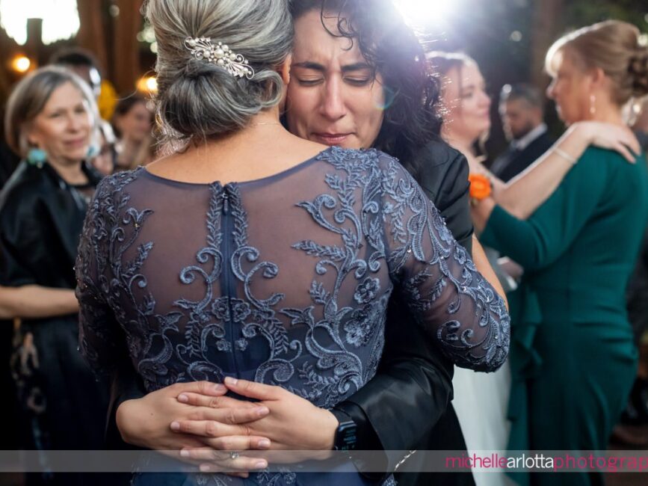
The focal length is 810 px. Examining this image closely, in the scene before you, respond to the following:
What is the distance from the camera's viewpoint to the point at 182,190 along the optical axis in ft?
5.59

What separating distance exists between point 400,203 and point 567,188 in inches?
76.0

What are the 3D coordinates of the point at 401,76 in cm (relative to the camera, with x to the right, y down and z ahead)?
(22, -47, 228)

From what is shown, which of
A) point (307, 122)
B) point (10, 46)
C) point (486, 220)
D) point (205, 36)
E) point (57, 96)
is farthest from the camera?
point (10, 46)

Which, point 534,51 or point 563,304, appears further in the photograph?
point 534,51

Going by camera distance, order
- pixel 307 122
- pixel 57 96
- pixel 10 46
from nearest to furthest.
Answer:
pixel 307 122 < pixel 57 96 < pixel 10 46

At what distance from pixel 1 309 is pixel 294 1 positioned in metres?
2.22

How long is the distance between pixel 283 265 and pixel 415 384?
1.63ft

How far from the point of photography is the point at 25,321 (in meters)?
3.77

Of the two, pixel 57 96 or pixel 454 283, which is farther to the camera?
pixel 57 96

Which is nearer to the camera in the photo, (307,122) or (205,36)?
(205,36)

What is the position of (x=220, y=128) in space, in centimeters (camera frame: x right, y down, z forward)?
(-22, -24, 171)

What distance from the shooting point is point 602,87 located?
11.9 feet

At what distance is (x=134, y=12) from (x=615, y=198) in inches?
250

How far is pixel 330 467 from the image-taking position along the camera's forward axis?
1.82m

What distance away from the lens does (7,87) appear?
871 cm

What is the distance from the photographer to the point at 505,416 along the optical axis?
135 inches

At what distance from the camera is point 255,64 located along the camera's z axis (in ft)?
5.64

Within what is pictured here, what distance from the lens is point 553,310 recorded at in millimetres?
3479

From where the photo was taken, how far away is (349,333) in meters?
1.76

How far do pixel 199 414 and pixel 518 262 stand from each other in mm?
2068

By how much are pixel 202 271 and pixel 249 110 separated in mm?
354

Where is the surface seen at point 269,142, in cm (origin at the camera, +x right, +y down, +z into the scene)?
(-12, -22, 174)
